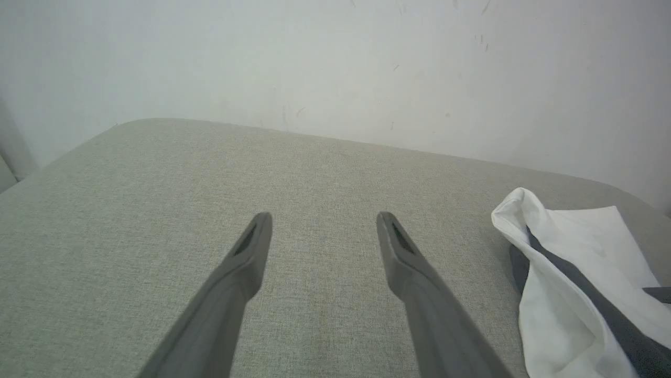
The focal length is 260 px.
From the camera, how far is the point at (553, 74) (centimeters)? 57.8 centimeters
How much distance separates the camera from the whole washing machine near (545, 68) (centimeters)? I can't tell, because I don't see any whole washing machine.
